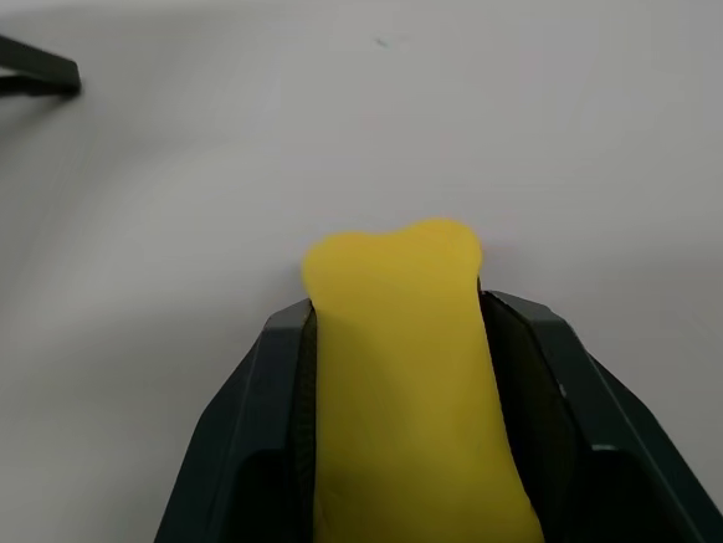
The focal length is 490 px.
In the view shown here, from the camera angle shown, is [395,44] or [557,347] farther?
[395,44]

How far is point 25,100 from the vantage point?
0.521ft

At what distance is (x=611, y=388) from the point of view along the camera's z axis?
0.066 m

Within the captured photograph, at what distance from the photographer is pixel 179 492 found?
0.058 meters

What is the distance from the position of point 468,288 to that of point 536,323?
1.9cm

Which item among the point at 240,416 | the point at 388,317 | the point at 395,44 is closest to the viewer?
the point at 240,416

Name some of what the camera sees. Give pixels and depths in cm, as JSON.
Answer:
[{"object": "eraser", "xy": [400, 380], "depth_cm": 8.3}]

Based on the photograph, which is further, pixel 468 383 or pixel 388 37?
pixel 388 37

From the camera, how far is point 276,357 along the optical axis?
7.1 cm

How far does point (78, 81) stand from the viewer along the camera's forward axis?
156 millimetres

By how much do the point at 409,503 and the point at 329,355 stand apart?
2.7 cm

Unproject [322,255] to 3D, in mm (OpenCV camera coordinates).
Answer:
(-8, -3, 100)

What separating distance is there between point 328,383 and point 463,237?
0.138ft

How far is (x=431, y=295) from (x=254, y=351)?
35 mm

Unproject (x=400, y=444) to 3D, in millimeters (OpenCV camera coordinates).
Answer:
(6, 27, 77)

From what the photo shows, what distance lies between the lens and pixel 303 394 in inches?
2.79

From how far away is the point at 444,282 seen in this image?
9.4 centimetres

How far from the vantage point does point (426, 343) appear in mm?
86
